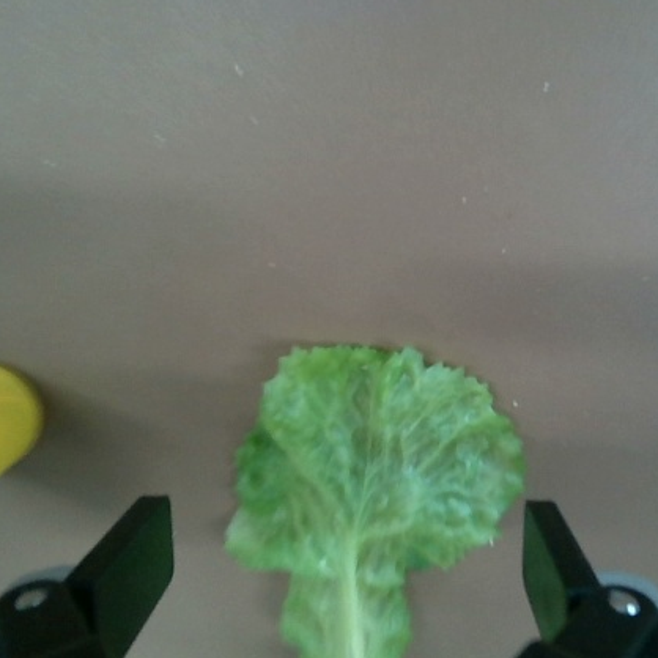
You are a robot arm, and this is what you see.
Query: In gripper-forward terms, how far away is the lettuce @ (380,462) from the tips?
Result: Approximately 7.7 cm
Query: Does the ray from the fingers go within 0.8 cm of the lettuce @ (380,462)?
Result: No
